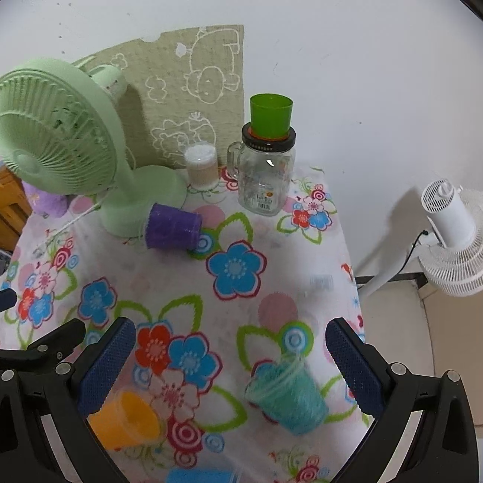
Compare the depth of the green cup at 271,113 and the green fan at 57,144. Which is farther?
A) the green cup
B) the green fan
=> A
Need depth of the cotton-swab container at 200,165 from the camera.
A) 36 cm
B) 17 cm
C) 8 cm
=> A
So how far away from us is the orange cup at 127,418 in this picture?
A) 38 cm
B) 19 cm
=> B
For this photo, is the flowered table at 305,275 or the teal cup at 287,393 closer to the camera?
A) the teal cup
B) the flowered table
=> A
What's the depth to the purple cup at 172,231?
A) 53 cm
B) 164 cm
C) 31 cm
D) 94 cm
=> C
What's the grasp width for the purple cup at 172,231?
A) 8 cm
B) 14 cm
=> A
